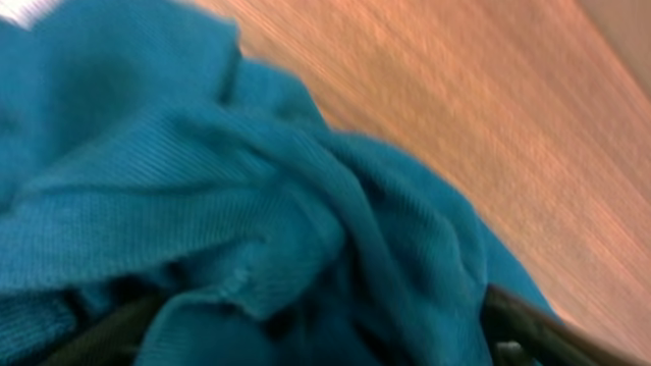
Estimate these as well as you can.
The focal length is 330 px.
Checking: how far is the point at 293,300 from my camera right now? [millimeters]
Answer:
130 mm.
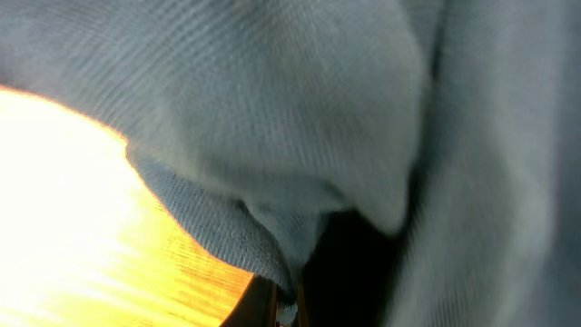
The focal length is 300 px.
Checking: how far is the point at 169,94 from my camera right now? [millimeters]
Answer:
99 mm.
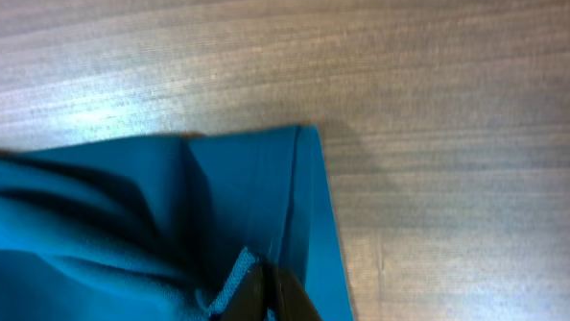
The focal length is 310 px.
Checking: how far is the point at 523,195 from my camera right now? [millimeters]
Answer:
214 mm.
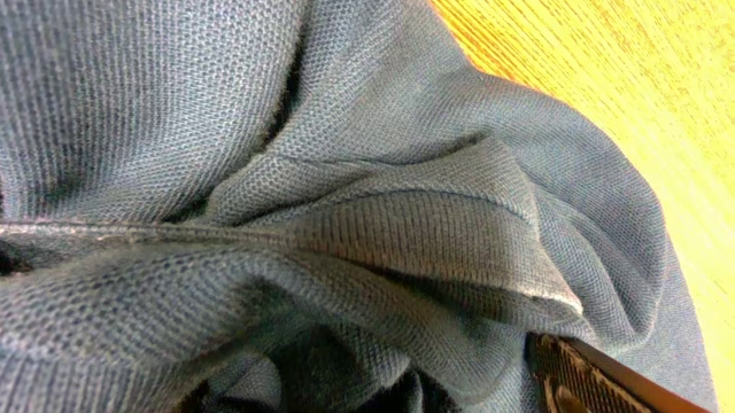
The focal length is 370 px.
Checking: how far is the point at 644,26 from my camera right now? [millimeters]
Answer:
152 mm.
